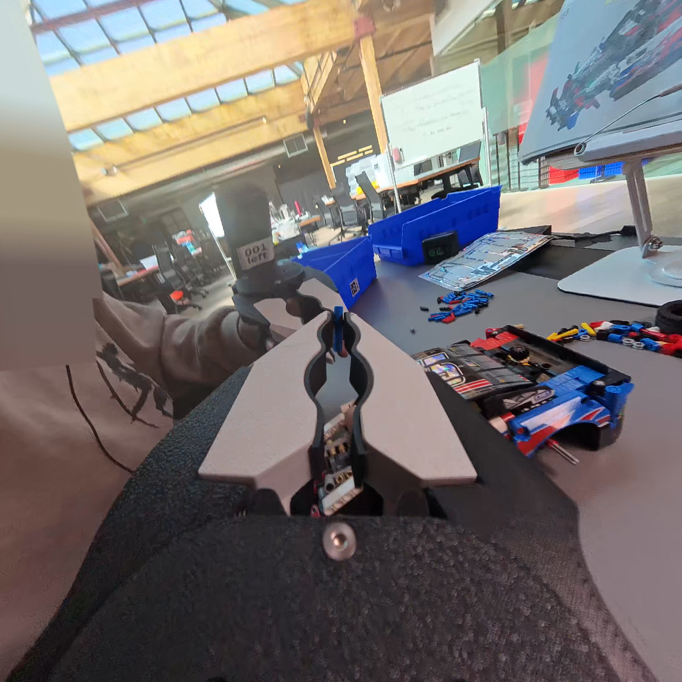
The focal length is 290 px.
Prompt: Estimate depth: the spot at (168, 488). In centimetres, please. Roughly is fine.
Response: 6

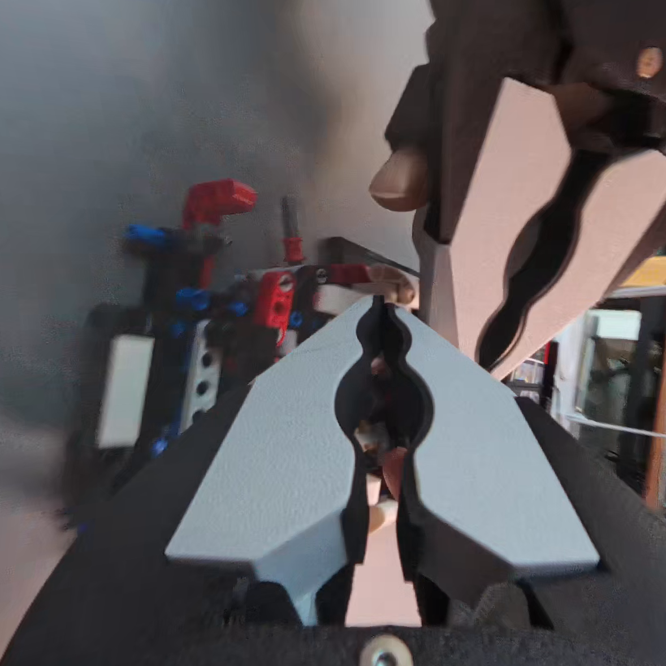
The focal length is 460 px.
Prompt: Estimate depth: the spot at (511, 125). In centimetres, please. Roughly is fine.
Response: 11

